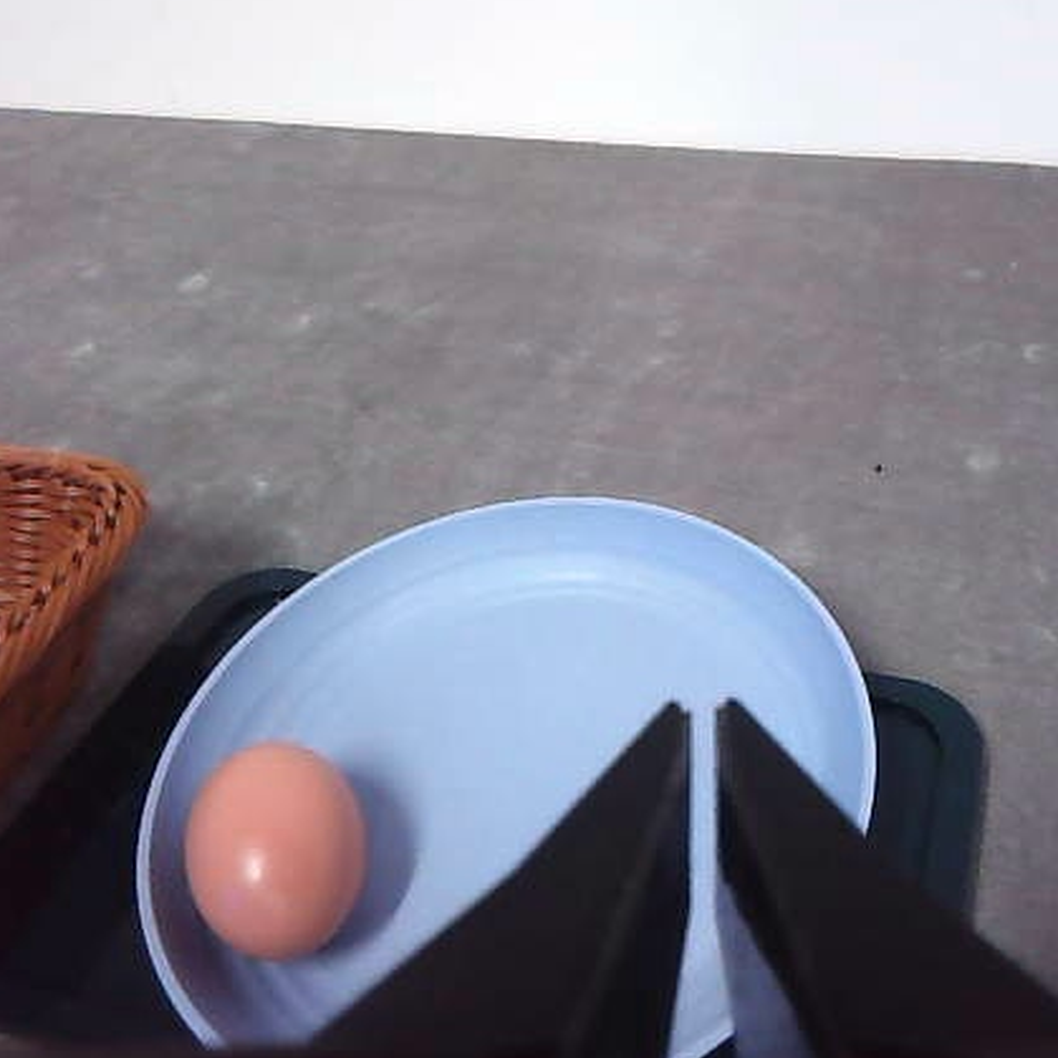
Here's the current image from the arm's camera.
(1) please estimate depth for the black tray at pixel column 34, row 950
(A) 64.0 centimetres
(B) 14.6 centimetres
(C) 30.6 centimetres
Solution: C
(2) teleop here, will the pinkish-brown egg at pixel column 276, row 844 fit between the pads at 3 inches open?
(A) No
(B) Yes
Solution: B
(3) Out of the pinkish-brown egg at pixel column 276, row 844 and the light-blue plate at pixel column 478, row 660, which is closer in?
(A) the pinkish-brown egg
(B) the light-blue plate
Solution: A
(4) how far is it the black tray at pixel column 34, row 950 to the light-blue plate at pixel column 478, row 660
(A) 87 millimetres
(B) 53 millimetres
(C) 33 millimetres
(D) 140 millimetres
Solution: D
